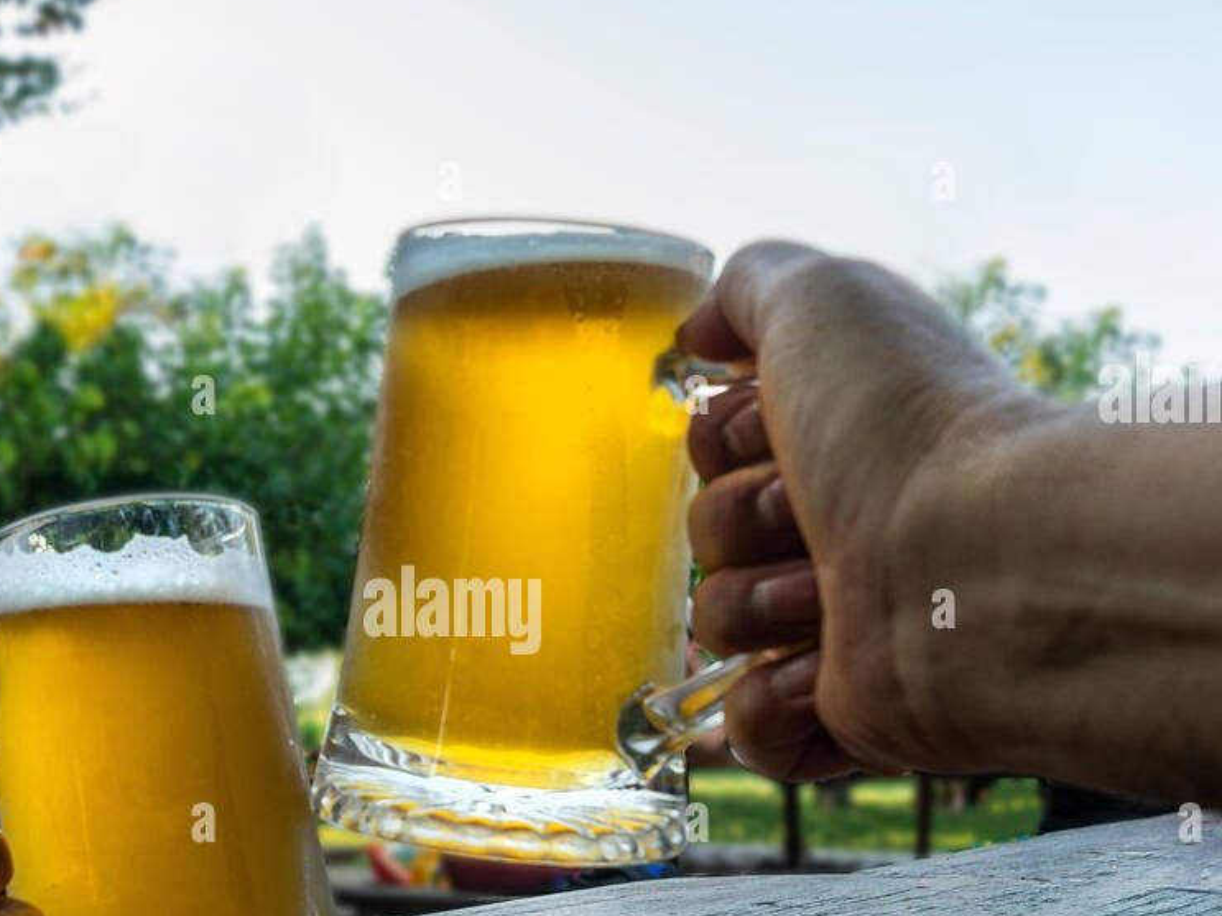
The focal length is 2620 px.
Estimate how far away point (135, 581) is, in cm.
58.1
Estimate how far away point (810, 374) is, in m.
0.63
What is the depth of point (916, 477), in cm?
59.9
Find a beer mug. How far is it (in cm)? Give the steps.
Pixel: (525, 553)
Opposite edges: (507, 854), (551, 226)
Size in pixels = sqrt((551 - 507)**2 + (854 - 226)**2) = 630 px
True size ~ 15.0 cm
Depth = focal length * true size / size in pixels = 2620 * 15.0 / 630 = 62.4 cm
